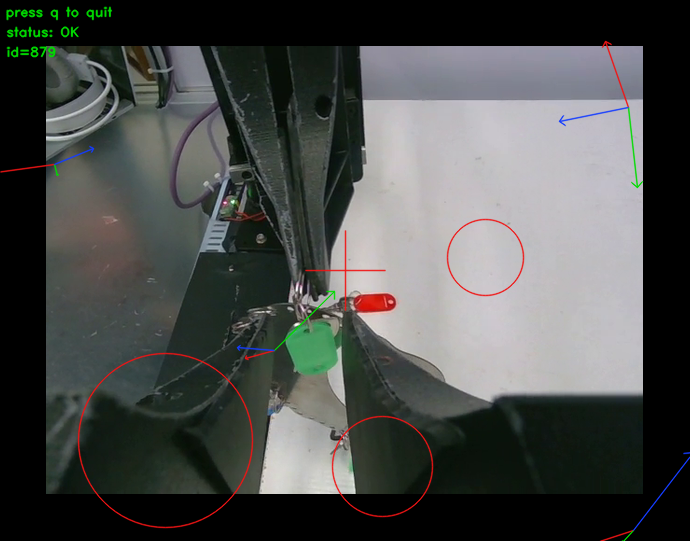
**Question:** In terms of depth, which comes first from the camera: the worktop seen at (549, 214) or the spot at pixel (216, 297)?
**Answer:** The nearer one is the spot at pixel (216, 297).

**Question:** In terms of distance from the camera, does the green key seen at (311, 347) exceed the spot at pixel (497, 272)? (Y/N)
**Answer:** N.

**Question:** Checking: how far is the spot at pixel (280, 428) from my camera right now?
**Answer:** About 38.0 cm from the camera.

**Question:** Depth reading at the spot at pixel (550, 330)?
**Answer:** Depth: 44.5 cm.

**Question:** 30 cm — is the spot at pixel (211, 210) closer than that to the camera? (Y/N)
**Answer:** N.

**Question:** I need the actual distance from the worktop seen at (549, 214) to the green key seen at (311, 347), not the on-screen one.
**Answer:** Roughly 47.5 cm in a straight line.

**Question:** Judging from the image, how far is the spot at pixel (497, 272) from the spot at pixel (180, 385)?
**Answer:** I get 46.3 cm.

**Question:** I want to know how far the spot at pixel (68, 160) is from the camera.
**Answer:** Around 63.3 cm.

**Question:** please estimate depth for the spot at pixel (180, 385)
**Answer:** Close to 8.0 cm.

